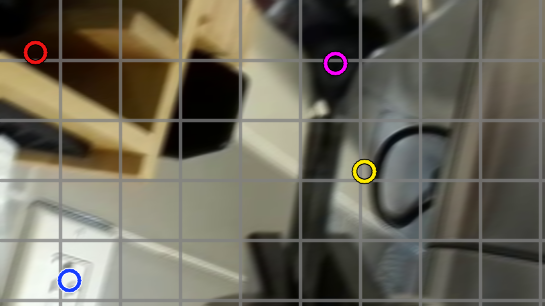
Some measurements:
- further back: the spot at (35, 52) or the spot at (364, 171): The spot at (364, 171).
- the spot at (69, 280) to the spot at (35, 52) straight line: 174 mm.
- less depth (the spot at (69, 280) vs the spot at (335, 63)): The spot at (335, 63).
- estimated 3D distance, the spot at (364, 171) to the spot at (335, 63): 588 mm.
